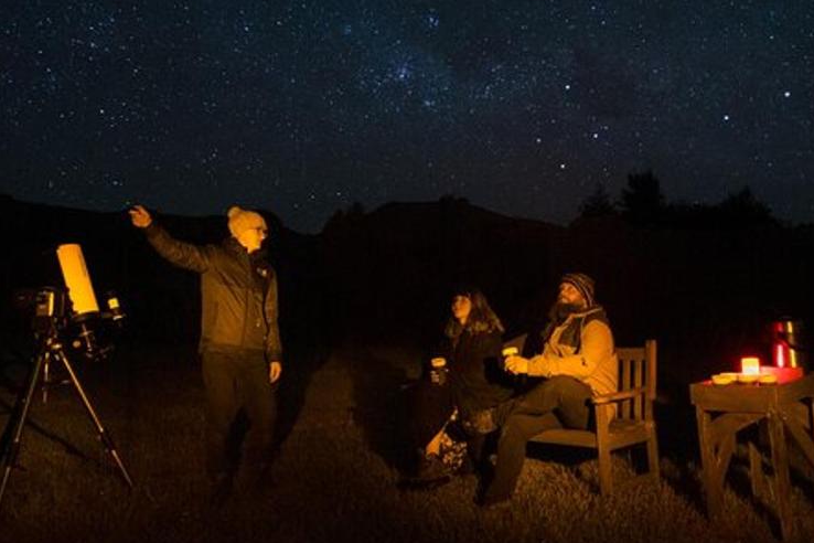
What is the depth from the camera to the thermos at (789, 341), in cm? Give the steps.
Edge pixels: (784, 318), (788, 369)
True size across the line of sight: about 33.6 cm
Size in the image = sqrt((788 - 784)^2 + (369 - 318)^2) = 51 px
Focal length: about 1080 px
Distance = focal length * true size / size in the image = 1080 * 33.6 / 51 = 711.5 cm
